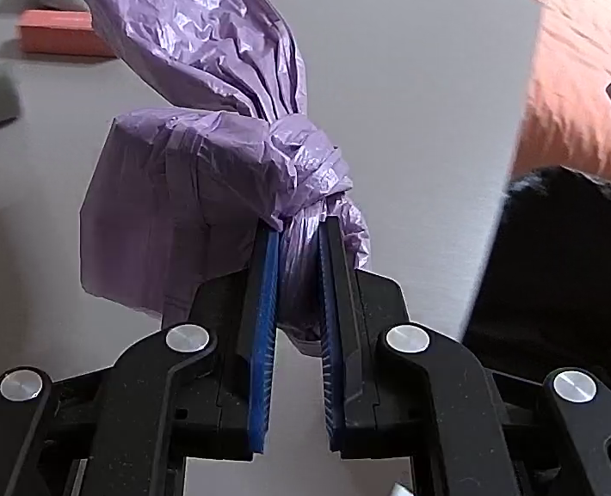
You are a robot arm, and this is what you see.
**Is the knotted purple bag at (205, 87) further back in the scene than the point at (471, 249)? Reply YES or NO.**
NO

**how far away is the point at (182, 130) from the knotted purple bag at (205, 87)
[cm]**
2.8 cm

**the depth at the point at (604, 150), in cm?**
77.3 cm

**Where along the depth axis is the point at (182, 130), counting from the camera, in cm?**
10.4 cm

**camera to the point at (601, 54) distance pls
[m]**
0.878 m

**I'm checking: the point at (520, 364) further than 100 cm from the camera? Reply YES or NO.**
NO

